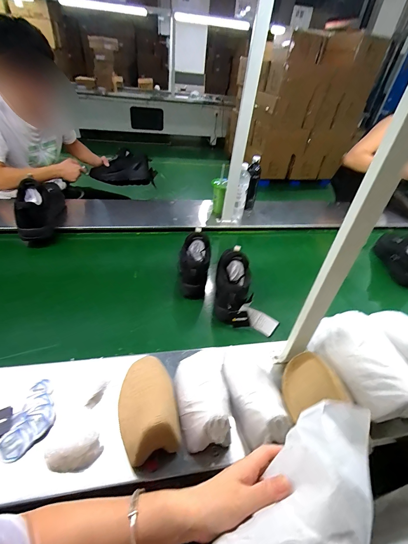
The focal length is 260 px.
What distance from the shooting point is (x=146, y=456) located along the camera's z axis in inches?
16.33

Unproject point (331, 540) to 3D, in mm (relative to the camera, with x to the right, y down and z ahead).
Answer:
(113, 240, 233)

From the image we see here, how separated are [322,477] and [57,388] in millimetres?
480

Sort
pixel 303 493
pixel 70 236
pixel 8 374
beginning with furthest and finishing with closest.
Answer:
pixel 70 236 → pixel 8 374 → pixel 303 493

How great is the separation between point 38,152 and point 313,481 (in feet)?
4.894

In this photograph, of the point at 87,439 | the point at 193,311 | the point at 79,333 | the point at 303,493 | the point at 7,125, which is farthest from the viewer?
the point at 7,125

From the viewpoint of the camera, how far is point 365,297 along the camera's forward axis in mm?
833

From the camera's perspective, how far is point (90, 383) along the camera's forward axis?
1.725 ft

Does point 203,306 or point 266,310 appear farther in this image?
point 266,310

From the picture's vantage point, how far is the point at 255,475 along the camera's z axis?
312mm

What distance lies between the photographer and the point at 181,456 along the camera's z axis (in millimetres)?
447

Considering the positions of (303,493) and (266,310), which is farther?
(266,310)

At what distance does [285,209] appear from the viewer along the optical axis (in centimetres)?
122.8

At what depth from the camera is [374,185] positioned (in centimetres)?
34.9

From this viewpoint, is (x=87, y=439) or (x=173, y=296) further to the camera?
(x=173, y=296)

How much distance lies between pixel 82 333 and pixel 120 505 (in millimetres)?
425

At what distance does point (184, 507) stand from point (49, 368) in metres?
0.402

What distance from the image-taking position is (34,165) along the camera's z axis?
3.792ft

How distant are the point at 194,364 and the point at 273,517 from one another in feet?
0.986

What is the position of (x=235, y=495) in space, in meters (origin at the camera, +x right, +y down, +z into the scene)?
(0.034, 0.243, 0.284)

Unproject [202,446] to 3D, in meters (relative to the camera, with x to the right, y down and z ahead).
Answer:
(-0.003, 0.288, 0.432)

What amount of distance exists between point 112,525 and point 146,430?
0.351 ft

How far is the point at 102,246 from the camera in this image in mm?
957
